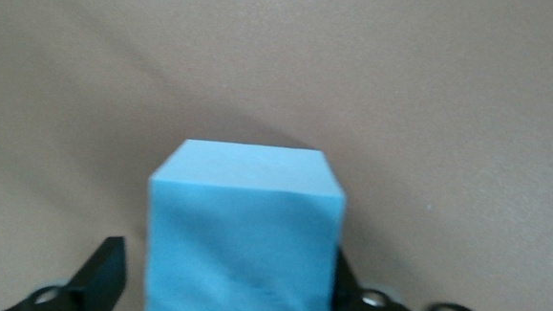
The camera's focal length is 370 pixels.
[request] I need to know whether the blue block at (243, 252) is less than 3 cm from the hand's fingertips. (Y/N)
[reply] N
